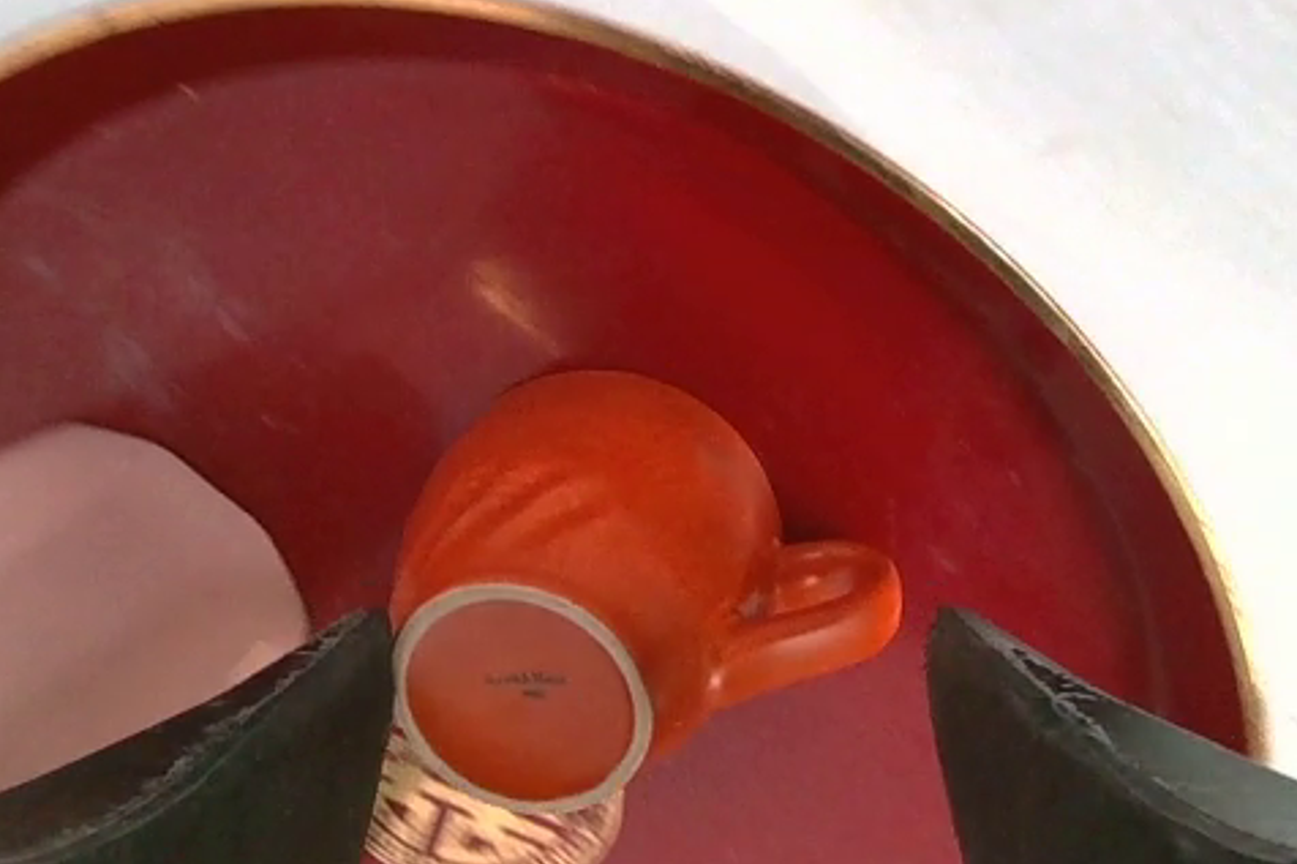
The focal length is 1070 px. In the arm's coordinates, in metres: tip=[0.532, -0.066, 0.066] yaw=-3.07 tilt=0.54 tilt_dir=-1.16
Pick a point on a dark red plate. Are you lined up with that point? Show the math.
Dark red plate: pixel (121, 254)
Where the gripper would land: (660, 633)
Error right in the picture: about -0.109 m
Error up in the picture: about 0.045 m
Picture right, in the arm's axes = (cos(yaw), sin(yaw)) = (cos(-3.07), sin(-3.07)) = (-0.997, -0.072)
Picture up, in the arm's axes = (-sin(yaw), cos(yaw)) = (0.072, -0.997)
Move = error right * picture right + error up * picture up = -0.109 * (-0.997, -0.072) + 0.045 * (0.072, -0.997) = (0.112, -0.037) m
Goal = tip + move = (0.532, -0.066) + (0.112, -0.037) = (0.644, -0.103) m
Distance to move = sqrt(0.112^2 + (-0.037)^2) = 0.118 m
Lined up (within 0.02 m)? 0.118 >= 0.02, so no
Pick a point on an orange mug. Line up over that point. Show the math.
Orange mug: pixel (598, 541)
Where the gripper would land: (660, 633)
Error right in the picture: about -0.009 m
Error up in the picture: about 0.012 m
Picture right, in the arm's axes = (cos(yaw), sin(yaw)) = (cos(-3.07), sin(-3.07)) = (-0.997, -0.072)
Picture up, in the arm's axes = (-sin(yaw), cos(yaw)) = (0.072, -0.997)
Move = error right * picture right + error up * picture up = -0.009 * (-0.997, -0.072) + 0.012 * (0.072, -0.997) = (0.010, -0.011) m
Goal = tip + move = (0.532, -0.066) + (0.010, -0.011) = (0.542, -0.077) m
Distance to move = sqrt(0.010^2 + (-0.011)^2) = 0.015 m
Lined up before the move (within 0.02 m)? 0.015 < 0.02, so yes
